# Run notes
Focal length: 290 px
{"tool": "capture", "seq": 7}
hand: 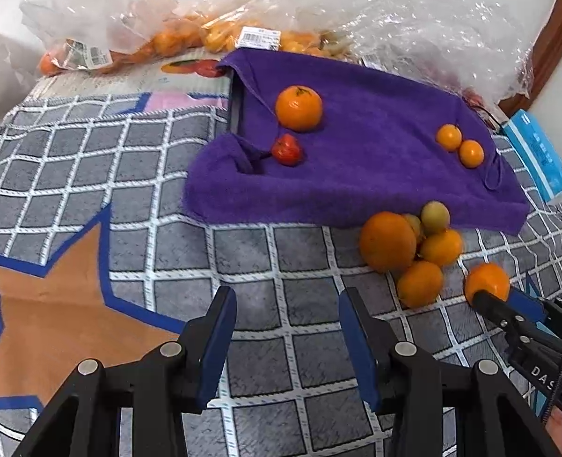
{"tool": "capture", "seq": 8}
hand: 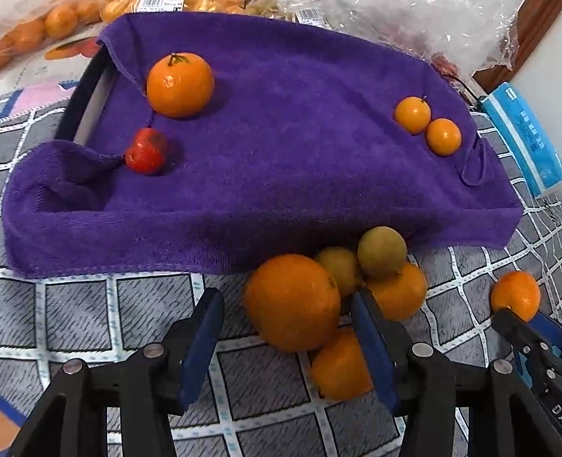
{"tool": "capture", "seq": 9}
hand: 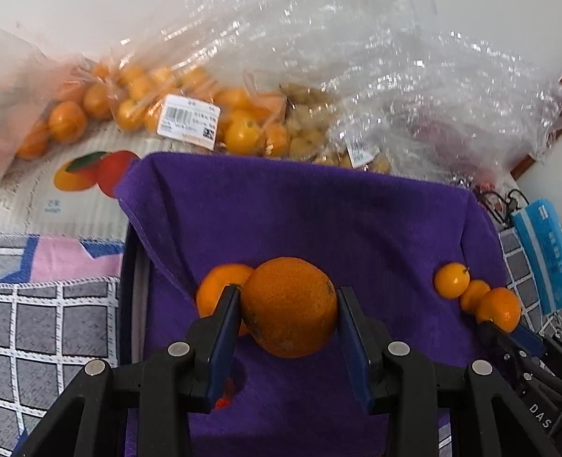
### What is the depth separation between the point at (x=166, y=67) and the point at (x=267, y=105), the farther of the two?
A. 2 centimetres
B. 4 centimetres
B

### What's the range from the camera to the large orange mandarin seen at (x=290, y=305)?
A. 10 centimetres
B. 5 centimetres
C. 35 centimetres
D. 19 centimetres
A

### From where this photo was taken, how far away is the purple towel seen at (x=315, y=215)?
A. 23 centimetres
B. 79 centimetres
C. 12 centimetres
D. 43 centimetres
A

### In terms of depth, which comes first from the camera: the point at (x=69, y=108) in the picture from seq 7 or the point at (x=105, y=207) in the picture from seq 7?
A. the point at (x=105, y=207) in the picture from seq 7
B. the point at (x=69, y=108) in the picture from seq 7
A

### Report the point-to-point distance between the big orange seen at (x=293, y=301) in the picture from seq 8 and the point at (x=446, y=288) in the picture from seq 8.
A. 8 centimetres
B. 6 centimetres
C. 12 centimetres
C

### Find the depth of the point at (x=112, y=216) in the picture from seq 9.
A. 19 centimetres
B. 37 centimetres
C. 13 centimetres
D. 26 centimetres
A

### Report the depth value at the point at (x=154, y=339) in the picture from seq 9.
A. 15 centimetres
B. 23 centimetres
A

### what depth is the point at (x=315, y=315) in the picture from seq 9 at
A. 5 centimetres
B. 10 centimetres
B

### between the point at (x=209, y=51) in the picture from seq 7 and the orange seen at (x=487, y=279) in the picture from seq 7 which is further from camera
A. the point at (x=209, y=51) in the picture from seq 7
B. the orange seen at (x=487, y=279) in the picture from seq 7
A

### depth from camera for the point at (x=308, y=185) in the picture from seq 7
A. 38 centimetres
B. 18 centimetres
B

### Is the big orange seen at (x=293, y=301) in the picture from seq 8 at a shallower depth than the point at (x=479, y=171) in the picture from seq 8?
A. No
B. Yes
B

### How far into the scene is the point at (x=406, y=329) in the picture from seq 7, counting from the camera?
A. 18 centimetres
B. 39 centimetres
A

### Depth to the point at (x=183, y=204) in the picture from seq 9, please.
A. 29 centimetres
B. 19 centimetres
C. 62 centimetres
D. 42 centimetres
B

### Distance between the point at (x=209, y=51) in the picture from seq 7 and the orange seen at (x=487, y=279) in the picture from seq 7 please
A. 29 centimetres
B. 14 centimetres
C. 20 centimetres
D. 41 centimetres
D

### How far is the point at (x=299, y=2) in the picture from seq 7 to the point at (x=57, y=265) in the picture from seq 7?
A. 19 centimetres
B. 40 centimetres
B

